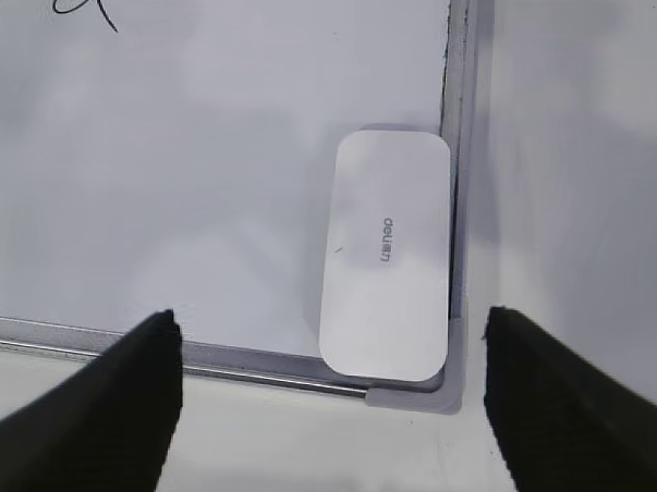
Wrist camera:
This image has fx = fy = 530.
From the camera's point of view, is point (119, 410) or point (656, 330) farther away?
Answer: point (656, 330)
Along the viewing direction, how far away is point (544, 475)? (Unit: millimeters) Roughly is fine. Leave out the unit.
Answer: 91
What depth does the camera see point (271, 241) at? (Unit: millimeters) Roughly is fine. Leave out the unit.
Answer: 308
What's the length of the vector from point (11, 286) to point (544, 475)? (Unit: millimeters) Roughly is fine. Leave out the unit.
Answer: 309
